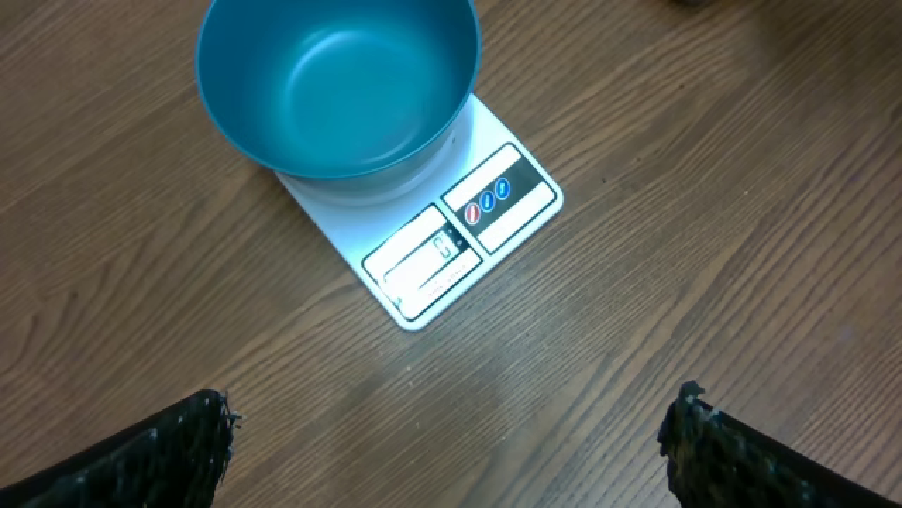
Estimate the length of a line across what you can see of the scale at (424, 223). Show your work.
Real size: about 15.3 cm
Edges: (343, 256), (502, 123)
Apparent size = sqrt((502 - 343)^2 + (256 - 123)^2) = 207 px
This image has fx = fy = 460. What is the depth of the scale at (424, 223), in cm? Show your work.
Depth = focal length * real size / apparent size = 460 * 15.3 / 207 = 34.0 cm
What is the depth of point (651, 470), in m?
0.309
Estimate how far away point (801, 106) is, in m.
0.368
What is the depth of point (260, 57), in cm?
31.0
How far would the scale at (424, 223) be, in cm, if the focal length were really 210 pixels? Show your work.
Depth = focal length * real size / apparent size = 210 * 15.3 / 207 = 15.5 cm
